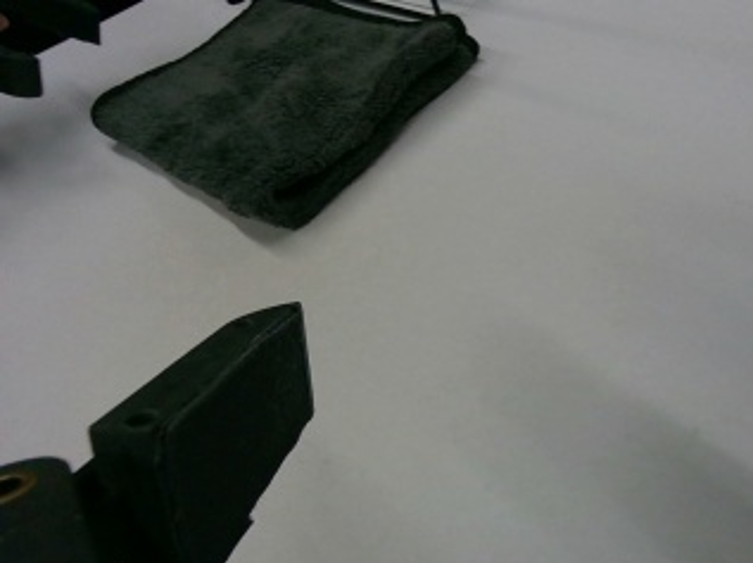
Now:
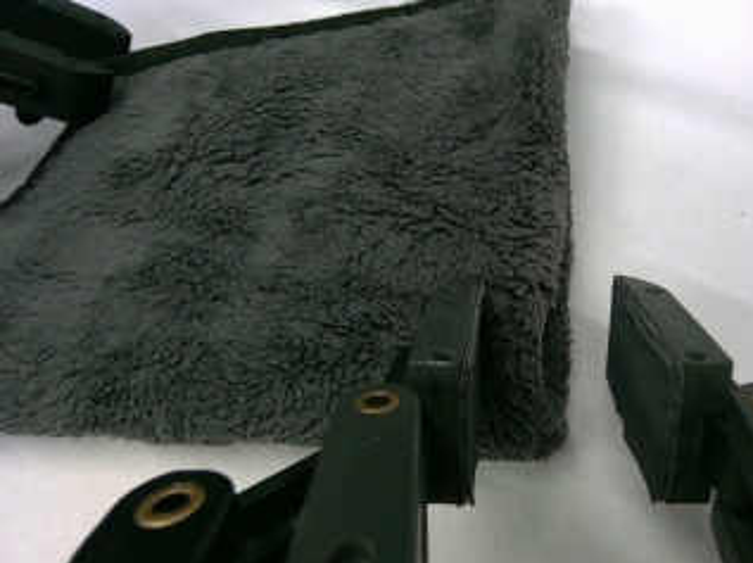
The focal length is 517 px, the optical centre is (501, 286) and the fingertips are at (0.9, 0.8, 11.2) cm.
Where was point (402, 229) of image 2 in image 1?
[317, 132]
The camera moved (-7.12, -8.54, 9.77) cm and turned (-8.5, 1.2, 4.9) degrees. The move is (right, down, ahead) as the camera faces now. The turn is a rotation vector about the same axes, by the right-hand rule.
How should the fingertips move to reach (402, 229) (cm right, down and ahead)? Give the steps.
Match in image 1: (317, 132)
Lens distortion: small
Without the rotation = (317, 132) rotated by (8.5, -1.2, -4.9) degrees = (277, 61)
Shift in y = 61 − 229 = -168 px
Pixels from centre = 61 − 286 = -225 px
Depth = (focal length × move down − pixels from centre × move ahead) ÷ shift = (517 × (-8.54) − (-225) × 9.77) ÷ (-168) = (-4415.18 − (-2198.25)) ÷ (-168) = -2216.93 ÷ (-168) = 13.2 cm
Right of the camera = (x − centre x) × depth ÷ focal length = (402 − 501) × 13.2 ÷ 517 = -2.5 cm
Down from the camera = (y − centre y) × depth ÷ focal length = (229 − 286) × 13.2 ÷ 517 = -1.5 cm
From the fingertips = (right, down, depth) − fingertips = (-2.5, -1.5, 13.2) − (0.9, 0.8, 11.2) = (-3.4, -2.3, 2.0) cm
If I closed now, would that point be between the fingertips? no
